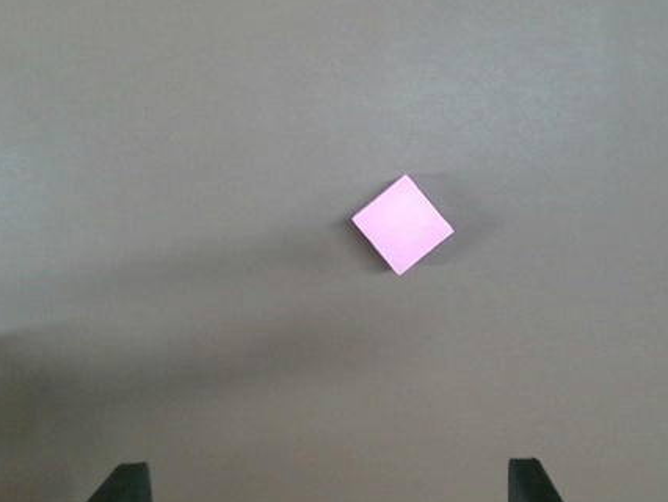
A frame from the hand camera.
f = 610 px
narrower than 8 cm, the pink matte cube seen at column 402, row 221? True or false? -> true
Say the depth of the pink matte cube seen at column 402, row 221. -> approximately 50.4 cm
